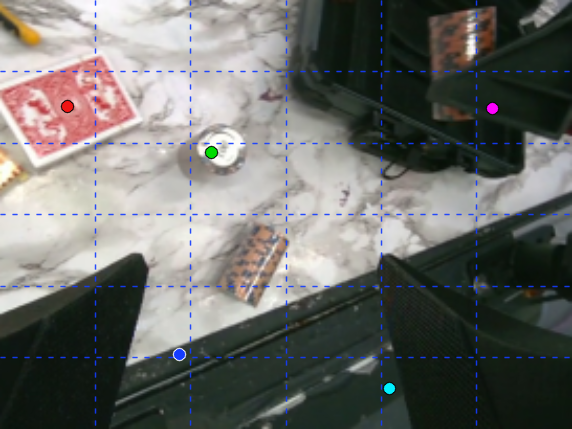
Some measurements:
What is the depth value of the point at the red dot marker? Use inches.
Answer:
12.2
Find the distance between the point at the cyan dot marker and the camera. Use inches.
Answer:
18.4
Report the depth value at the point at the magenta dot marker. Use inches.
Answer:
9.9
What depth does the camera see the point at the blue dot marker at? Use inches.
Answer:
14.3
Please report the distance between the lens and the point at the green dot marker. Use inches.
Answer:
12.3
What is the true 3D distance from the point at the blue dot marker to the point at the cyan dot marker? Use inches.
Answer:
9.8
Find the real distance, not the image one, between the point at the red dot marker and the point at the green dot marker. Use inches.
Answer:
4.7
